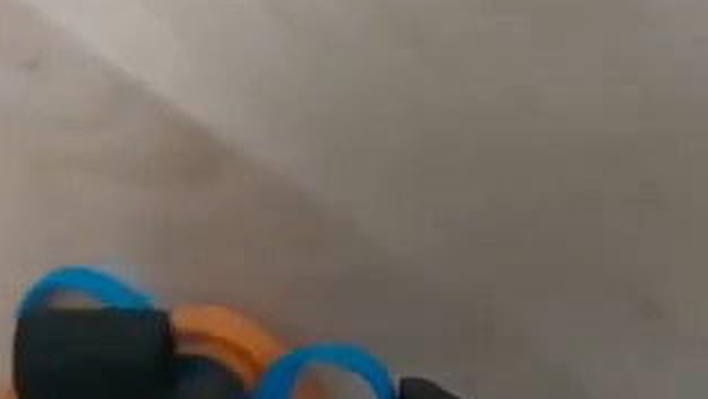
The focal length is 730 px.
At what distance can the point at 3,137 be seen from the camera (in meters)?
0.114

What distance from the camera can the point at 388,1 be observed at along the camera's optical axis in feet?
0.325

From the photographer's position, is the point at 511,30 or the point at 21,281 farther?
the point at 21,281

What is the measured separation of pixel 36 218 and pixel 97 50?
32mm

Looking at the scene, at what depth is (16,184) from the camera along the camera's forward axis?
0.117 m

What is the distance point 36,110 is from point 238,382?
0.175 ft

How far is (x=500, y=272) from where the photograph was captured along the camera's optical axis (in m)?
0.110

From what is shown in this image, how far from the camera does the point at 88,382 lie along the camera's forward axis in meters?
0.097

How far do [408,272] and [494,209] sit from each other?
16mm

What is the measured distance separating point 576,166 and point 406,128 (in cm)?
2.3

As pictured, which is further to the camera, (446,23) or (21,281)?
(21,281)

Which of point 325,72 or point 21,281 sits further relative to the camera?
point 21,281

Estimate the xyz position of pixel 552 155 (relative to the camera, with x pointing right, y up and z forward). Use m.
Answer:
(0.026, 0.005, 0.103)

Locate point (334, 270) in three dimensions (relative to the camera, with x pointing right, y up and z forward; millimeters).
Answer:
(-3, -11, 114)

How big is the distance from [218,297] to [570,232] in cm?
5.5

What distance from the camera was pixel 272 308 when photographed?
11.8 cm

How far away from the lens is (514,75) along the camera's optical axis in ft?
0.329

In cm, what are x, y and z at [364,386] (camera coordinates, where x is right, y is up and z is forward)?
(0.2, -3.1, 12.1)

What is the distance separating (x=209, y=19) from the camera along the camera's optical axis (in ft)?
0.338

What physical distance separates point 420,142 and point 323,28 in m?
0.020

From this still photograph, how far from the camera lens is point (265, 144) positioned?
108 millimetres
